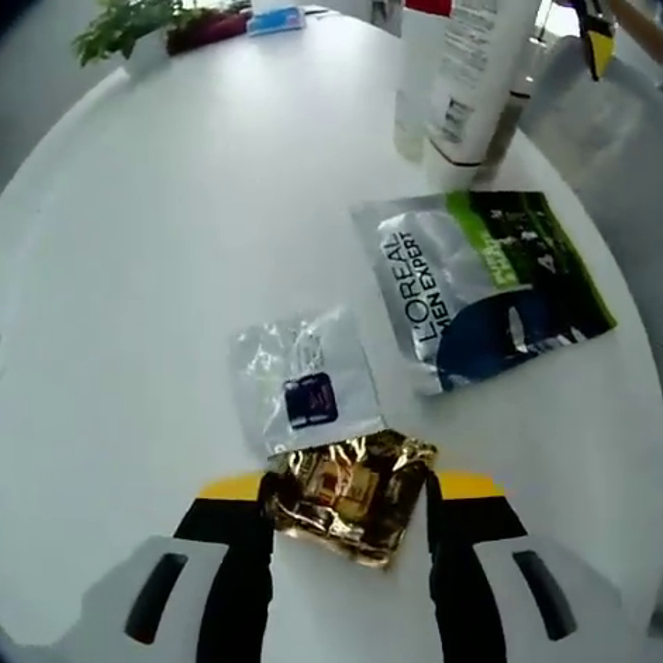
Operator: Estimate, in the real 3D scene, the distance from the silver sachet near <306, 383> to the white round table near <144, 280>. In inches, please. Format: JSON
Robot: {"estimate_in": 5.0}
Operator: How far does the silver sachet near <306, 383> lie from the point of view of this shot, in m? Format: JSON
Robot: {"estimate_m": 0.137}
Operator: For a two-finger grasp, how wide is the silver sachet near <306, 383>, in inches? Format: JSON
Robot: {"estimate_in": 2.6}
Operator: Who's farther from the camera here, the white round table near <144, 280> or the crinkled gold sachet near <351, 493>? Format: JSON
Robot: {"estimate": "white round table"}
